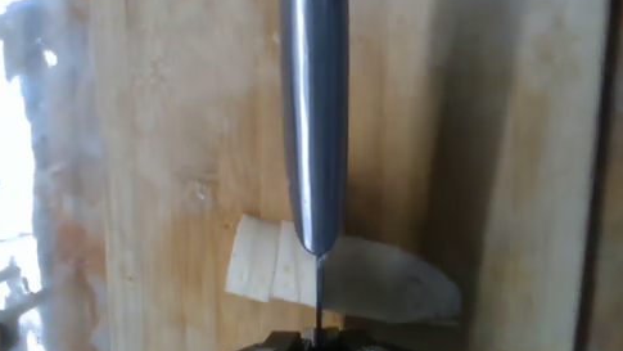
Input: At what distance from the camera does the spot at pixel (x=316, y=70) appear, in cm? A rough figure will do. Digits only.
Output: 14
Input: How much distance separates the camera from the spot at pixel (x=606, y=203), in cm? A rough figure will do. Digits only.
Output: 29
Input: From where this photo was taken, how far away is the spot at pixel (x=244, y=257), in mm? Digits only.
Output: 271
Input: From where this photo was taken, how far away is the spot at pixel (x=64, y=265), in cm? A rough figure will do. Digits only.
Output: 32
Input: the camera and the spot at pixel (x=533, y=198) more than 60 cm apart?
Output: No
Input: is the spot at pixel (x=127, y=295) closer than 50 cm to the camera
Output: Yes
